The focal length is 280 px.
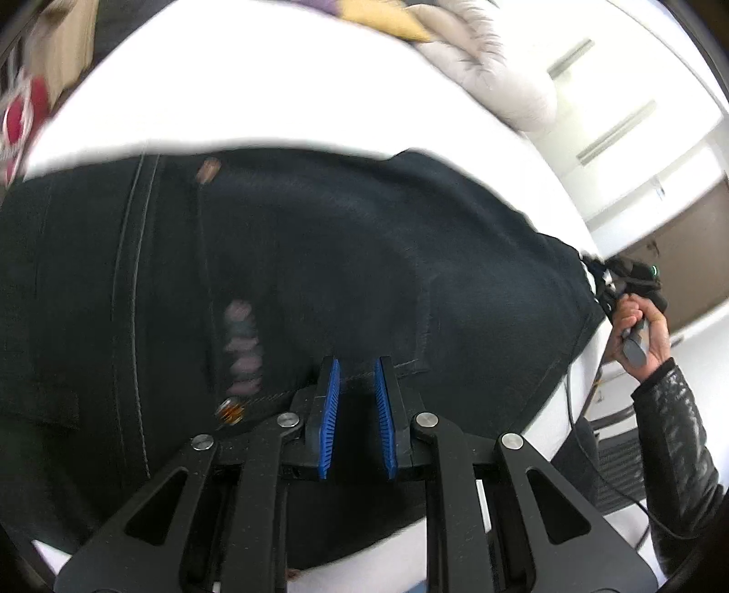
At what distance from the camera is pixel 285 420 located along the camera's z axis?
7.5 centimetres

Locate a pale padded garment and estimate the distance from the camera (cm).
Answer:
[492,73], 68.4 cm

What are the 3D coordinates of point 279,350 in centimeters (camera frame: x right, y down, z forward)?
(-3.2, 2.1, 10.8)

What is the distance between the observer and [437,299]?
0.546 ft

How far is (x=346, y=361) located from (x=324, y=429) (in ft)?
0.162

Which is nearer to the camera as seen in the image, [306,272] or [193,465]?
[193,465]

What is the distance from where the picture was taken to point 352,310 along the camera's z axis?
0.435 ft

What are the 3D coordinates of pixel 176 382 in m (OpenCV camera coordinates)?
(-0.066, 0.030, 0.083)

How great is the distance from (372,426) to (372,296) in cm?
6.3

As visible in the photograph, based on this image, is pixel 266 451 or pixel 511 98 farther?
pixel 511 98

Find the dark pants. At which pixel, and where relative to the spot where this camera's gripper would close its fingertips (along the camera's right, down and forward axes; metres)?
(319,256), offset (-0.018, -0.055, 0.001)

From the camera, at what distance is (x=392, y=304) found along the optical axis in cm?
14.7

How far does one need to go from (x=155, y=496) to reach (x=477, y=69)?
1226 mm

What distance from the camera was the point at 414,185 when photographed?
0.196 metres

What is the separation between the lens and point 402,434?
7.3cm

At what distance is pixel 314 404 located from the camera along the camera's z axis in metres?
0.085

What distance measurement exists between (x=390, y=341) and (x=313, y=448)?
79mm

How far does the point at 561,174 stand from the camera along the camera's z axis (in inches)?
68.05

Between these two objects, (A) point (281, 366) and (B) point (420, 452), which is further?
(A) point (281, 366)
